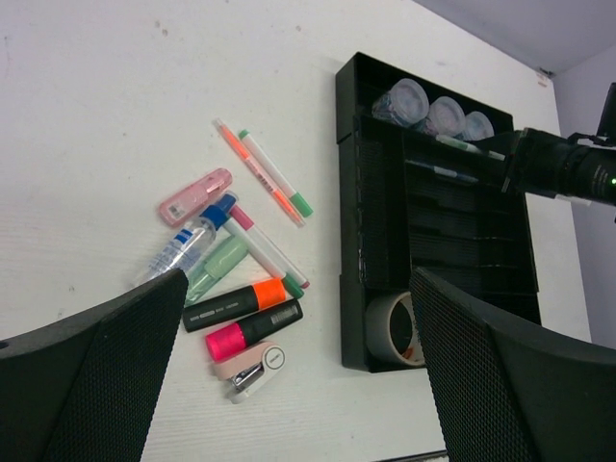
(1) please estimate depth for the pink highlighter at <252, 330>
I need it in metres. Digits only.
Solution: 0.371
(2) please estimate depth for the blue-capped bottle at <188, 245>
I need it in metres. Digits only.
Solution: 0.346
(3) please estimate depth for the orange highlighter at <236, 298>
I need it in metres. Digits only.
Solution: 0.372
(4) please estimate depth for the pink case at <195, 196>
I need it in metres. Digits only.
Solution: 0.374
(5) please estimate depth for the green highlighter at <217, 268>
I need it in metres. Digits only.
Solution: 0.372
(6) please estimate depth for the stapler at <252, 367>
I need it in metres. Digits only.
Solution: 0.359
